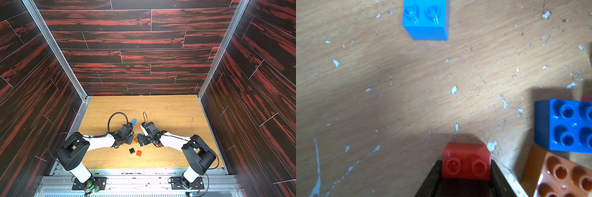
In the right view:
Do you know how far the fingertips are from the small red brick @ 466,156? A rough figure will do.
It's 2 centimetres.

